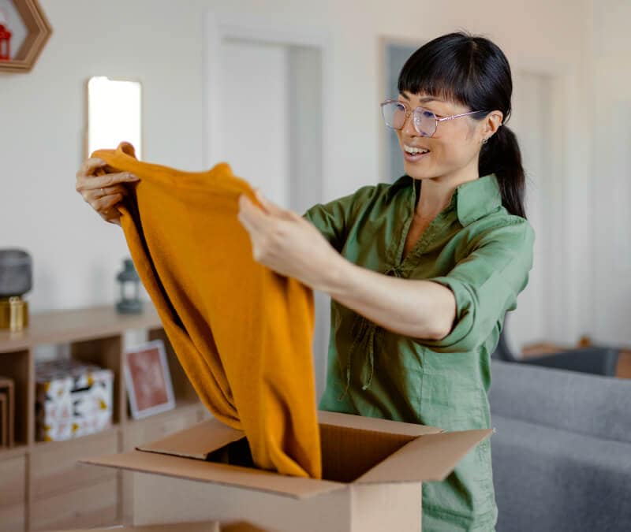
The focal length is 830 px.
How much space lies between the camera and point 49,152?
386 cm

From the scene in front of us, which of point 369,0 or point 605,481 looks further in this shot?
point 369,0

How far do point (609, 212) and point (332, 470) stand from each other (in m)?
6.82

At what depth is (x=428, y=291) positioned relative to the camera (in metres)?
1.06

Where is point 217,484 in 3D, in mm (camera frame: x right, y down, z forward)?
(-127, 283, 1076)

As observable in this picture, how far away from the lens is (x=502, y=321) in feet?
4.53

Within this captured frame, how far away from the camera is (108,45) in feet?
13.3

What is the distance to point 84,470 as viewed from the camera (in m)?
3.34

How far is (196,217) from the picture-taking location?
1.14 m

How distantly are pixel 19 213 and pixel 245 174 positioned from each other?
157 cm

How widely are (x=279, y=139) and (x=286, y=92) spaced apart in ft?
1.01

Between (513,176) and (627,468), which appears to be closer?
(513,176)

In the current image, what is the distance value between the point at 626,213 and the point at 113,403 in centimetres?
546

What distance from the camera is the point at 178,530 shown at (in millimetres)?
1100

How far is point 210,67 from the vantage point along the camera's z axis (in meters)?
4.50

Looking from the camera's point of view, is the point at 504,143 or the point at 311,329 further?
the point at 504,143

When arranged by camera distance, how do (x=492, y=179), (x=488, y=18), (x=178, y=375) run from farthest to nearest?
(x=488, y=18)
(x=178, y=375)
(x=492, y=179)

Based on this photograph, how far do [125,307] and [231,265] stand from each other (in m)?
2.74

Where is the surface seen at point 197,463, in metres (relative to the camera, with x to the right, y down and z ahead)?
(-0.16, 0.27, 1.13)

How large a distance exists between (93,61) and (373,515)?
344 centimetres

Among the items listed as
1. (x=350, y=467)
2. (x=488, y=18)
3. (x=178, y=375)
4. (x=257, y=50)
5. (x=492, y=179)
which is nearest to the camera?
(x=350, y=467)

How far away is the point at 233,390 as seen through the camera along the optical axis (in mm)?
1166

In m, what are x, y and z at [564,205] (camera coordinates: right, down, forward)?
(2.24, -0.55, 7.49)
